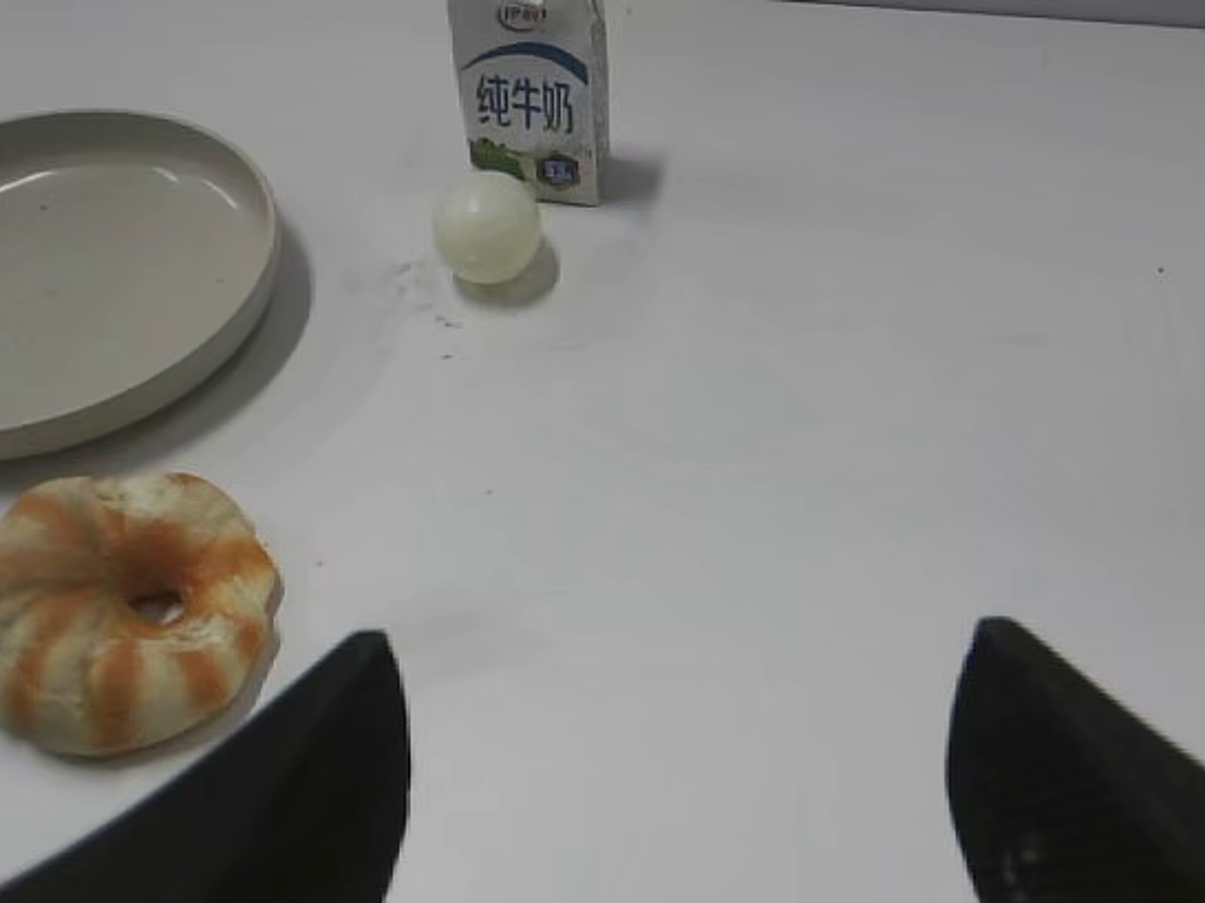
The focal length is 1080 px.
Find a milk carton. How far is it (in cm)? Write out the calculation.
Pixel: (532, 93)
Opposite edges: (462, 103), (608, 103)
Size in pixels = 608 - 462 = 146 px
True size ≈ 6.2 cm
Depth = focal length · true size / size in pixels = 1080 · 6.2 / 146 = 45.9 cm
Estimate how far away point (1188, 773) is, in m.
0.088
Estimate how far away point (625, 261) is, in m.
0.495
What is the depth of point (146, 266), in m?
0.472
